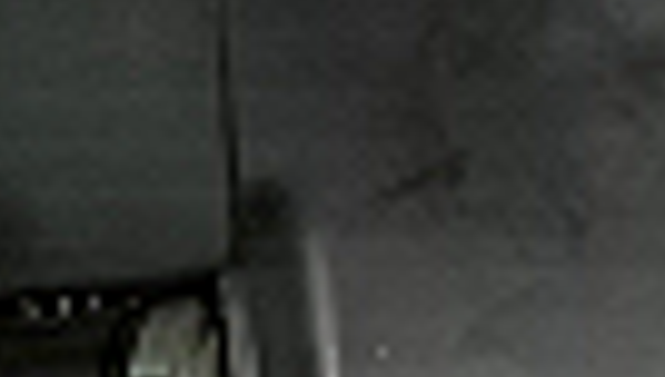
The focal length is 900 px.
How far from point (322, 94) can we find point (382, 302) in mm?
99

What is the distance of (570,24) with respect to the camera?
41.4cm

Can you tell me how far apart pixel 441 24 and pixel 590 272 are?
0.413 ft

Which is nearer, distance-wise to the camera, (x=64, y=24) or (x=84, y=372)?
(x=84, y=372)

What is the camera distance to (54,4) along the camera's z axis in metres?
0.460

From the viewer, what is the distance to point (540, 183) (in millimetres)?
406

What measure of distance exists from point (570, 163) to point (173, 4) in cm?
19.7

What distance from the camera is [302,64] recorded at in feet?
1.397

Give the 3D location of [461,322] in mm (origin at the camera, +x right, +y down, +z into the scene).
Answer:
(55, 59, 400)

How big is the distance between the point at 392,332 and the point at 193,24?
175 mm

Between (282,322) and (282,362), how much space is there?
0.018 meters

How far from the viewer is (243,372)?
39.6 cm

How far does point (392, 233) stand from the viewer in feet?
1.340

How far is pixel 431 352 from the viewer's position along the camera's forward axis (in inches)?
15.69

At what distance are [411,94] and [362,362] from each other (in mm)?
122

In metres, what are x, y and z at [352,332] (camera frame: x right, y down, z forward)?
(0.008, 0.064, 0.402)

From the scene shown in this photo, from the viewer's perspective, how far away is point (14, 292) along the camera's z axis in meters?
0.432

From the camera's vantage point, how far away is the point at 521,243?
403 mm

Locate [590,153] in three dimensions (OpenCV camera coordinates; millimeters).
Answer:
(106, -13, 405)
